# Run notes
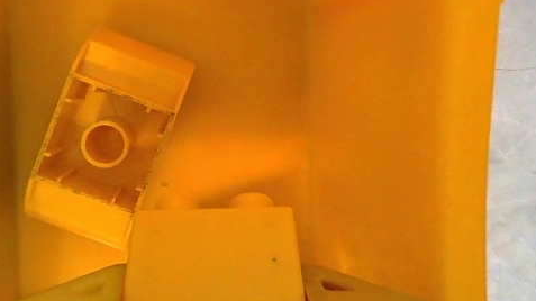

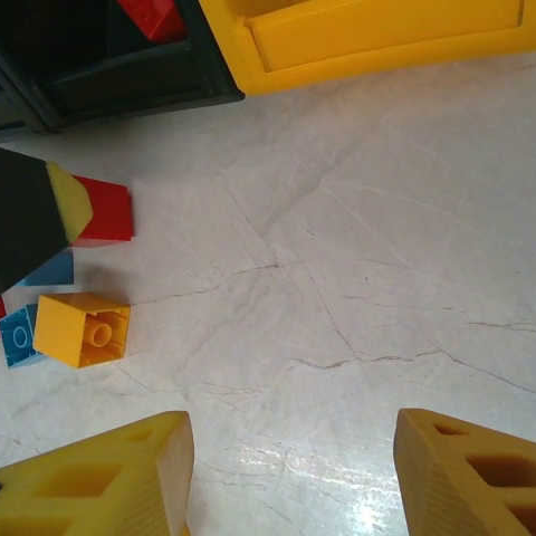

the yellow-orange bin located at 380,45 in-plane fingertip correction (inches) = right 1, up 3
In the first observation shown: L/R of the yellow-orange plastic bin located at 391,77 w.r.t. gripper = right
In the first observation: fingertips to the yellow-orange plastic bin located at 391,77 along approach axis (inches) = 1
